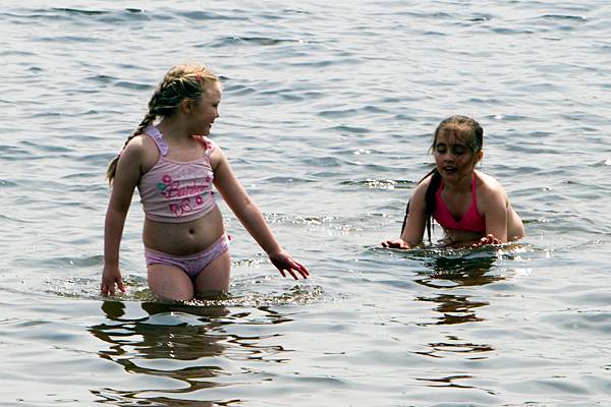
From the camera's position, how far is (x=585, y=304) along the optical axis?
16.3 meters

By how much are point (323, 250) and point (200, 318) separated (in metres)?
4.58

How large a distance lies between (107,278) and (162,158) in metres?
0.80

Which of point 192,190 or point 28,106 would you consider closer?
point 192,190

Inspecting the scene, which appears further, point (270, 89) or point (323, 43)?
point (323, 43)

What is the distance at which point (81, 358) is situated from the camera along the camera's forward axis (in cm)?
1380

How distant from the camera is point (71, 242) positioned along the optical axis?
19969mm

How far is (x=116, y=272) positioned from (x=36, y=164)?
9.33 m

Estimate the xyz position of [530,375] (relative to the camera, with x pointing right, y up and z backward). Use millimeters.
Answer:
(1094, -841, -13320)

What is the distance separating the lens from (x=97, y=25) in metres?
39.2

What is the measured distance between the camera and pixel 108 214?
15.8 metres

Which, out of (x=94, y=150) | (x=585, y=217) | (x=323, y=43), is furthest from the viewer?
(x=323, y=43)

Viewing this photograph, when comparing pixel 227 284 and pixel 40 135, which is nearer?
pixel 227 284

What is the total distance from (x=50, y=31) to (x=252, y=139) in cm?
1158

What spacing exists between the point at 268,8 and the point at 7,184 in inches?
789

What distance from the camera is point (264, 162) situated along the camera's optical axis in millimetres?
25547

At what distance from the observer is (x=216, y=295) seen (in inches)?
650

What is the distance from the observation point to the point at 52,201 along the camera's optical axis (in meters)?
22.3

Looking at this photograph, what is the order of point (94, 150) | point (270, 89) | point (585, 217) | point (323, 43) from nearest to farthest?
point (585, 217) < point (94, 150) < point (270, 89) < point (323, 43)

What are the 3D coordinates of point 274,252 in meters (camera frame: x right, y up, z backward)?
(-0.18, -0.29, -16.27)

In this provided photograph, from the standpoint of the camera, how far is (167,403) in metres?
12.3

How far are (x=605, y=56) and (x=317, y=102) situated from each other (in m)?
6.51

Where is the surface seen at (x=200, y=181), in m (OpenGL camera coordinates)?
(-0.62, 0.13, -16.11)
